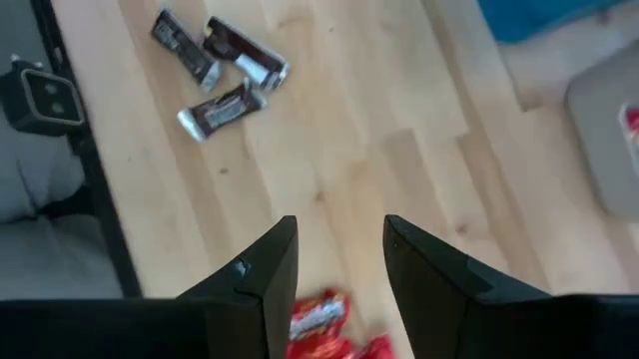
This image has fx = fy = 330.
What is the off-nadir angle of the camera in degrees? 6°
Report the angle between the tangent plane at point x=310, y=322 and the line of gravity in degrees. 75°
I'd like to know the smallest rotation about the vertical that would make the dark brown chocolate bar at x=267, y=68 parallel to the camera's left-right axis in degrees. 36°
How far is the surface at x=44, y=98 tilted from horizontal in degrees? 84°
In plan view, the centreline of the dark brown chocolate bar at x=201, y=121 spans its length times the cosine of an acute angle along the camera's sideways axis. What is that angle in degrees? 28°
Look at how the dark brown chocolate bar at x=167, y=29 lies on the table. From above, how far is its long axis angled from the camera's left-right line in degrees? 46°
